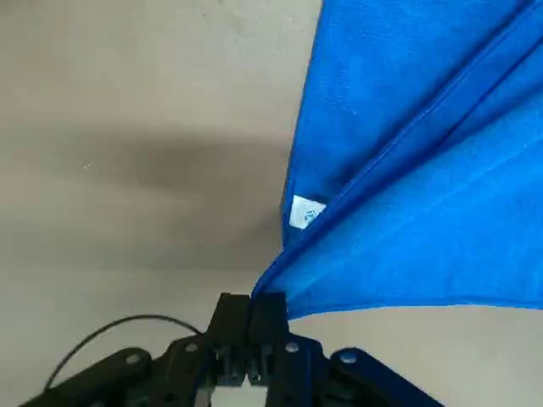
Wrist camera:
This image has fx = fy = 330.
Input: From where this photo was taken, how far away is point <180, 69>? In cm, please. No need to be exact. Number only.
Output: 19
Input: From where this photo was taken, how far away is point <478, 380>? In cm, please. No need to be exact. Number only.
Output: 30
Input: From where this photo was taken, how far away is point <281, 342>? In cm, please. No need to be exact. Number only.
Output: 10
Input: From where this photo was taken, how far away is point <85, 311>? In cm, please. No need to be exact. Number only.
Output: 24
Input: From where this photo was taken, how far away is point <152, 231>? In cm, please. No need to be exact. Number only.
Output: 23
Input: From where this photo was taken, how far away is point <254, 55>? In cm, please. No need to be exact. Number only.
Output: 19
